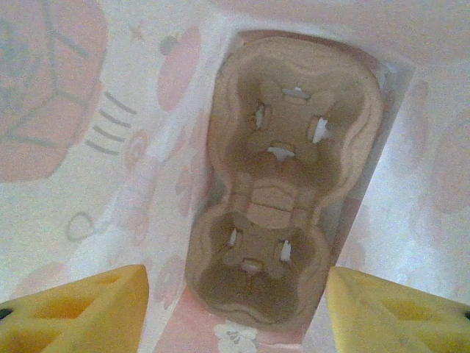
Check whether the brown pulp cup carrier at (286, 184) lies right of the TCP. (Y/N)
Y

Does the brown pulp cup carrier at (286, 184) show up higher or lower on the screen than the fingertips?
higher

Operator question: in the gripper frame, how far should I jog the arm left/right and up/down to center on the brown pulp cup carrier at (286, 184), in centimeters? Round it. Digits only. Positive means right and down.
3, 2

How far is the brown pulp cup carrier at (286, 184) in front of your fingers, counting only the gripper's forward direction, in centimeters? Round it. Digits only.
11

